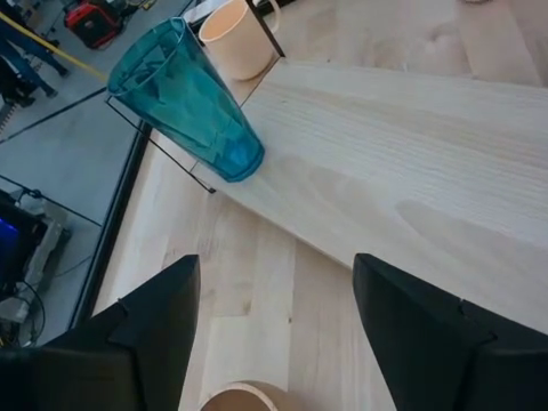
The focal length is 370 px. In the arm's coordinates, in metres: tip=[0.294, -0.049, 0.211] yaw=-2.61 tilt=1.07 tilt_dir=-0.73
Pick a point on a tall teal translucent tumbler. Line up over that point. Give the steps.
Tall teal translucent tumbler: at (167, 83)
Going straight down, the gripper lands at: (395, 382)
Error right in the picture ≈ -0.102 m
Error up in the picture ≈ 0.206 m
Picture right, in the arm's axes = (cos(yaw), sin(yaw)) = (cos(-2.61), sin(-2.61)) = (-0.862, -0.507)
Picture up, in the arm's axes = (-sin(yaw), cos(yaw)) = (0.507, -0.862)
Move = error right * picture right + error up * picture up = -0.102 * (-0.862, -0.507) + 0.206 * (0.507, -0.862) = (0.192, -0.126) m
Goal = tip + move = (0.294, -0.049) + (0.192, -0.126) = (0.486, -0.175) m
Distance to move = sqrt(0.192^2 + (-0.126)^2) = 0.230 m
Already lined up (within 0.02 m)? 0.230 >= 0.02, so no
